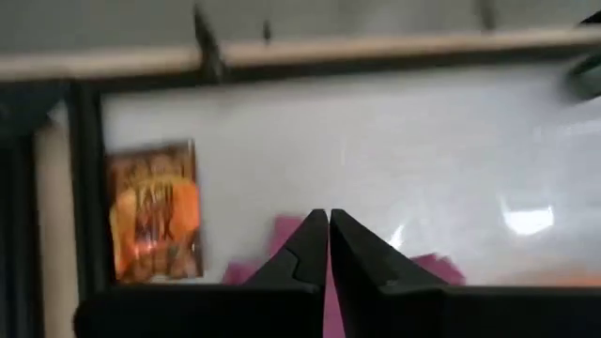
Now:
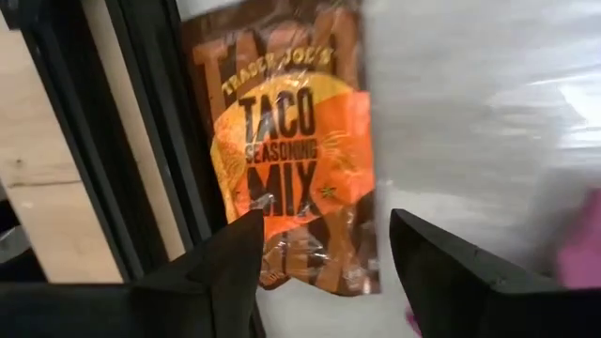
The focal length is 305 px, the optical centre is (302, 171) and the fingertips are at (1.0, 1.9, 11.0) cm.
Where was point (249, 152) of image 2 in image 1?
[137, 211]
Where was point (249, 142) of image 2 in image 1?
[137, 206]
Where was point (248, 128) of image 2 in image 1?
[137, 200]
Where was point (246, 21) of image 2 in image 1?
[142, 155]
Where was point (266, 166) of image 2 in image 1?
[146, 217]
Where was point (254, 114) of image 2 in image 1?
[141, 193]
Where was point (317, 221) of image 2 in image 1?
[174, 239]
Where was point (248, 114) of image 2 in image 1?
[137, 193]
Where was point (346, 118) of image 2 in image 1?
[188, 196]
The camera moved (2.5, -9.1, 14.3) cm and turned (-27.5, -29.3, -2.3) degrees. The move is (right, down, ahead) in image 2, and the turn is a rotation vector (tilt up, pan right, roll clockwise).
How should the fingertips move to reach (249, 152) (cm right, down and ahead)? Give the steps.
Same point in image 1: (137, 211)
Lens distortion: small
Without the rotation = (137, 211) rotated by (27.5, 29.3, 2.3) degrees = (307, 58)
Parallax in y = 58 - 152 = -94 px
Pixels from centre = 58 - 171 = -113 px
Depth = (focal length * move down - pixels from centre * move ahead) / parallax = (305 * (-9.1) - (-113) * 14.3) / (-94) = (-2775.5 - (-1615.9)) / (-94) = -1159.6 / (-94) = 12.3 cm
Right of the camera = (x - centre x) * depth / focal length = (249 - 302) * 12.3 / 305 = -2.1 cm
Down from the camera = (y - centre y) * depth / focal length = (152 - 171) * 12.3 / 305 = -0.8 cm
Offset = (right, down, depth) - fingertips = (-2.1, -0.8, 12.3) - (1.0, 1.9, 11.0) = (-3.1, -2.7, 1.3) cm
Between the fingers? no
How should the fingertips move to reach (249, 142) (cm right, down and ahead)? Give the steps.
Same point in image 1: (137, 206)
Lens distortion: small
Without the rotation = (137, 206) rotated by (27.5, 29.3, 2.3) degrees = (307, 53)
Parallax in y = 53 - 142 = -89 px
Pixels from centre = 53 - 171 = -118 px
Depth = (focal length * move down - pixels from centre * move ahead) / parallax = (305 * (-9.1) - (-118) * 14.3) / (-89) = (-2775.5 - (-1687.4)) / (-89) = -1088.1 / (-89) = 12.2 cm
Right of the camera = (x - centre x) * depth / focal length = (249 - 302) * 12.2 / 305 = -2.1 cm
Down from the camera = (y - centre y) * depth / focal length = (142 - 171) * 12.2 / 305 = -1.2 cm
Offset = (right, down, depth) - fingertips = (-2.1, -1.2, 12.2) - (1.0, 1.9, 11.0) = (-3.1, -3.1, 1.2) cm
Between the fingers? no
